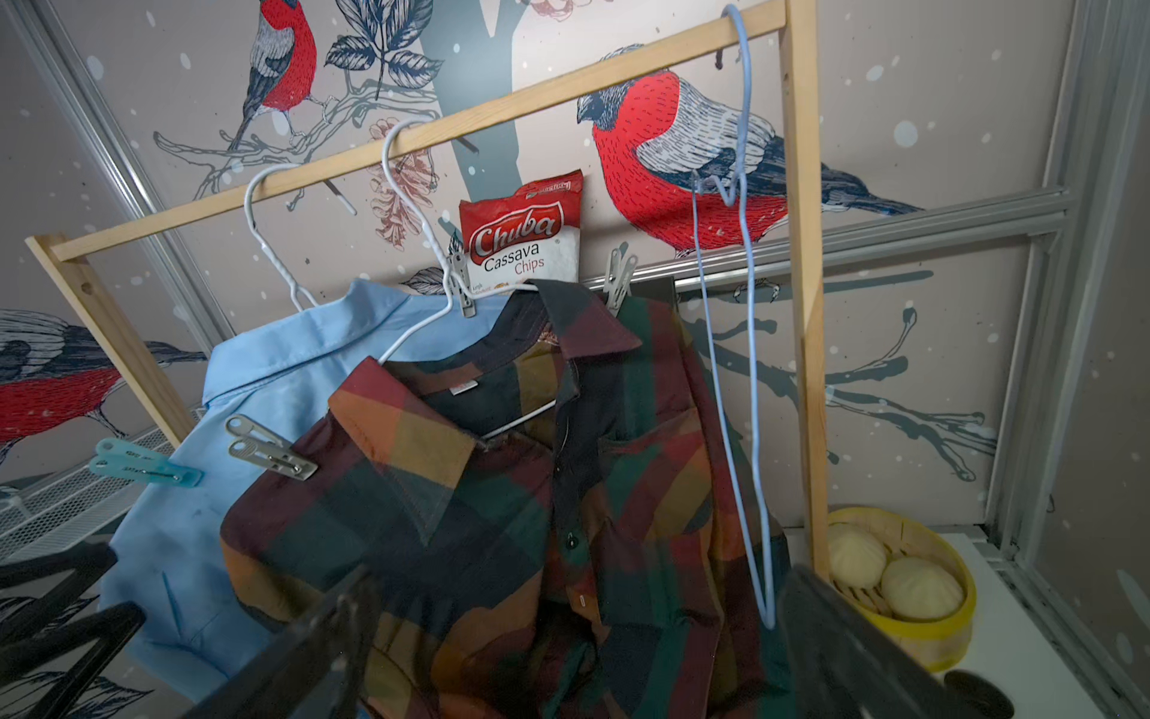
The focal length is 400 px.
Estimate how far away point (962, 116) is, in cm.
42.8
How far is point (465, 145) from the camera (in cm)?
55.3
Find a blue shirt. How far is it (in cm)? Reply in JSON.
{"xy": [277, 370], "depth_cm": 30.0}
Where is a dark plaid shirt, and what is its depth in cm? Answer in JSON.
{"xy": [548, 545], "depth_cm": 38.3}
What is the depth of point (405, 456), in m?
0.264
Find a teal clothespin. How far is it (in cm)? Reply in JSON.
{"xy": [121, 460], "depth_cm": 26.2}
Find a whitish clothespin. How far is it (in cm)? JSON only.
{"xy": [261, 447], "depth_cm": 23.9}
